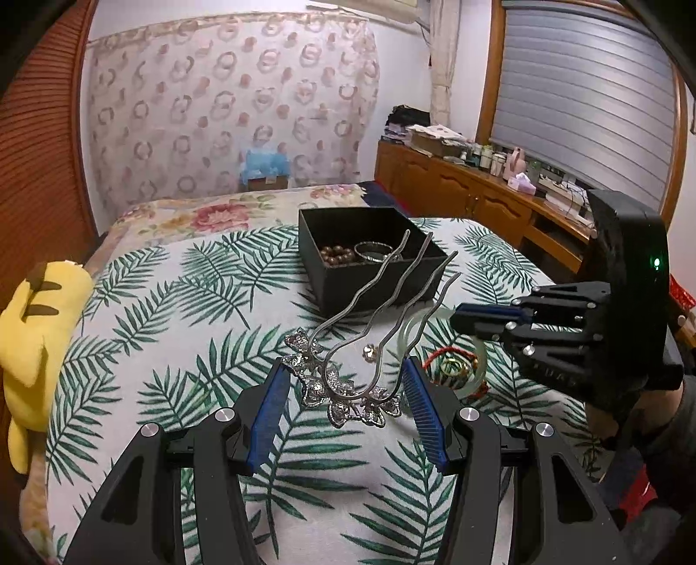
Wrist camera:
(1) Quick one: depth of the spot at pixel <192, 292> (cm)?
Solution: 25.7
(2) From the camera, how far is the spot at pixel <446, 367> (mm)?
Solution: 219
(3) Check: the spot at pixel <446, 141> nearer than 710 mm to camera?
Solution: Nope.
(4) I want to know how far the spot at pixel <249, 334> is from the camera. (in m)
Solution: 0.224
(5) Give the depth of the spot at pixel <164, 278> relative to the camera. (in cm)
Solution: 26.8
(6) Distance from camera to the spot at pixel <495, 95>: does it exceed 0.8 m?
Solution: Yep.
